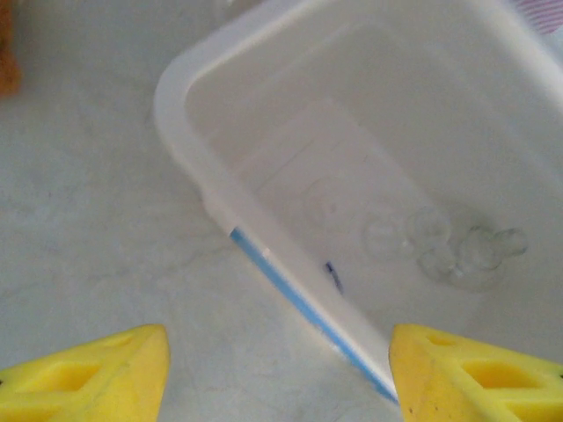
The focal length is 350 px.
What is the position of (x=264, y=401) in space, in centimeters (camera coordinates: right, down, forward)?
(-1.0, 16.1, 29.3)

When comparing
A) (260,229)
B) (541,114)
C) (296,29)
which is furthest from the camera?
(541,114)

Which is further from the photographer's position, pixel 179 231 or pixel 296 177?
pixel 296 177

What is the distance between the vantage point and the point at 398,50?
286mm

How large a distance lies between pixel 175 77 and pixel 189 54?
0.01m

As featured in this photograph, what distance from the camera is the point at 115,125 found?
312 millimetres

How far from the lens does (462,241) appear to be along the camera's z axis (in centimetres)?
36.7

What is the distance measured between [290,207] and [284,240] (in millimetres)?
186

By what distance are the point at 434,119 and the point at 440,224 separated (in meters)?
0.12

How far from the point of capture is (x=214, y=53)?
0.525ft

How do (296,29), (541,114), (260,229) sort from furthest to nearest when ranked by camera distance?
(541,114)
(296,29)
(260,229)

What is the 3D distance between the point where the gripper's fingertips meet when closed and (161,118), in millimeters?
105

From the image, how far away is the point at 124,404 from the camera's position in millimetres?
68

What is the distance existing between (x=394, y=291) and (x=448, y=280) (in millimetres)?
66

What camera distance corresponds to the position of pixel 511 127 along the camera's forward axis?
260 millimetres

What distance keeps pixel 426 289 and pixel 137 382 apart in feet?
1.10

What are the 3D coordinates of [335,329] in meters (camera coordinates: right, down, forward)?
(0.025, 0.049, 0.145)

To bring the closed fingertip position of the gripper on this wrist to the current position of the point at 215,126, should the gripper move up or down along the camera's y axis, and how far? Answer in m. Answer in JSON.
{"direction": "up", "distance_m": 0.090}

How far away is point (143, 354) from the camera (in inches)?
3.03

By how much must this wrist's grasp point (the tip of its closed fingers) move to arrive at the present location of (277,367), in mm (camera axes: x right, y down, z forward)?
(0, 101, 209)

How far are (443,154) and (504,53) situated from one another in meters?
0.10

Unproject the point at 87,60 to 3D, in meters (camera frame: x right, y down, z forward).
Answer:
(-0.176, -0.142, 0.318)

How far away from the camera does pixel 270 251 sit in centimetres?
14.6

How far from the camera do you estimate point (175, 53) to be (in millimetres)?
342

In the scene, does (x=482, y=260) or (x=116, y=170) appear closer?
(x=116, y=170)

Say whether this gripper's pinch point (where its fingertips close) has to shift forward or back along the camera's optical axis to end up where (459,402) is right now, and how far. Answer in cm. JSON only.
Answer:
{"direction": "back", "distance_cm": 3.3}

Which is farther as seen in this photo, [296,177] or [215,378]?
[296,177]
